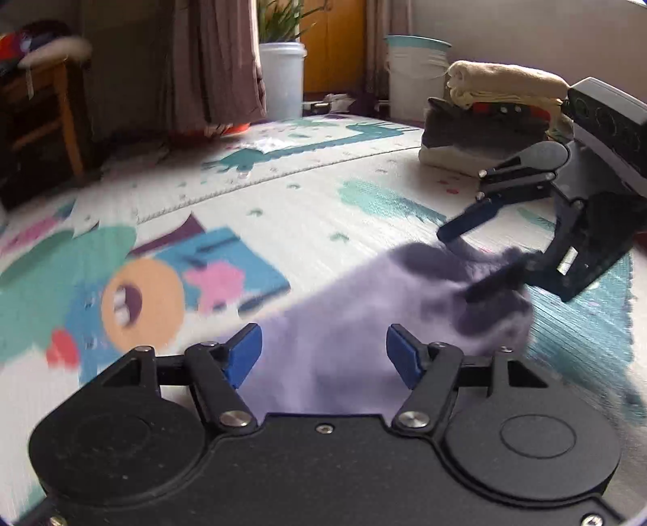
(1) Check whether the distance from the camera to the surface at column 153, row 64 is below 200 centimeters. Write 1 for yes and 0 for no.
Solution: 1
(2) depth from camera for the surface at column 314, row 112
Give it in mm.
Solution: roughly 1304 millimeters
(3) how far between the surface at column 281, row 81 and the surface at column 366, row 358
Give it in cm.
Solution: roughly 122.4 centimeters
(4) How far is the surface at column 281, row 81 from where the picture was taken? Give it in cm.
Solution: roughly 107.7 centimeters
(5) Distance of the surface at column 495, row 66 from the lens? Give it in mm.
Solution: roughly 414 millimeters
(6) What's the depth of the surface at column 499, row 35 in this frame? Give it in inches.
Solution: roughly 39.8 inches
